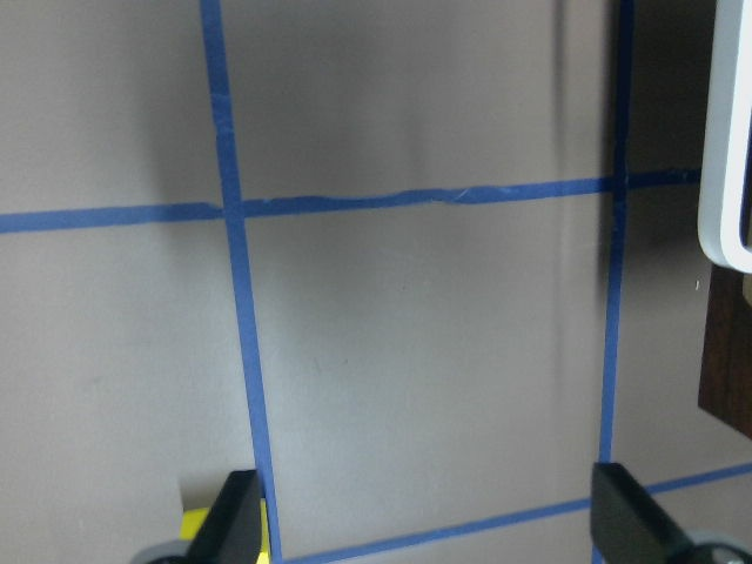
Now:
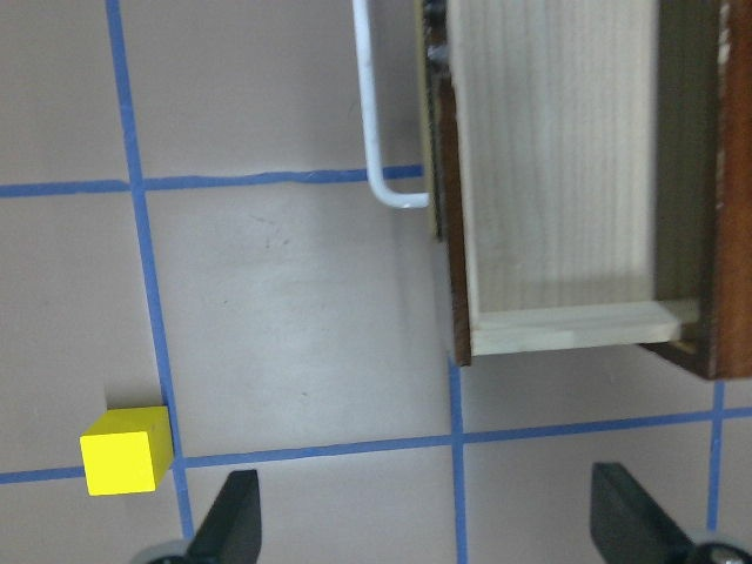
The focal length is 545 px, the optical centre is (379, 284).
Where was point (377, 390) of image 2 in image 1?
[520, 456]
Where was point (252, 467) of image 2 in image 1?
[367, 560]
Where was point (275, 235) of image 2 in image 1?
[413, 274]
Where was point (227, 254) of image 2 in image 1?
[350, 300]
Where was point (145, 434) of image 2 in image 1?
[262, 554]
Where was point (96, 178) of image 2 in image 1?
[175, 199]
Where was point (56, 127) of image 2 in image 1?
[115, 125]
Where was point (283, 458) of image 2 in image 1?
[405, 546]
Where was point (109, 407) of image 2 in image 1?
[186, 506]
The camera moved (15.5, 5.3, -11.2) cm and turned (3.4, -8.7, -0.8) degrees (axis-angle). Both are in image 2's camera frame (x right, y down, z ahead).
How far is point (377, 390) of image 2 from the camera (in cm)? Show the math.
Same point in image 1: (520, 456)
Lens distortion: small
Corrected for the turn = (520, 456) rotated by (-3.4, 8.7, 0.8) degrees = (614, 505)
Disparity in x = 614 - 377 = 237 px
Pixels from centre = 614 - 379 = 235 px
Depth = (focal length · move right - pixels from centre · move ahead) / disparity = (545 · 15.5 - 235 · (-11.2)) / 237 = (8447.5 - (-2632)) / 237 = 11079.5 / 237 = 46.7 cm
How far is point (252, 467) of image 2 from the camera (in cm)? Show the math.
Same point in image 1: (367, 560)
Lens distortion: small
Corrected for the turn = (367, 560) rotated by (-3.4, 8.7, 0.8) degrees = (447, 605)
Disparity in x = 447 - 252 = 195 px
Pixels from centre = 447 - 379 = 68 px
Depth = (focal length · move right - pixels from centre · move ahead) / disparity = (545 · 15.5 - 68 · (-11.2)) / 195 = (8447.5 - (-761.6)) / 195 = 9209.1 / 195 = 47.2 cm
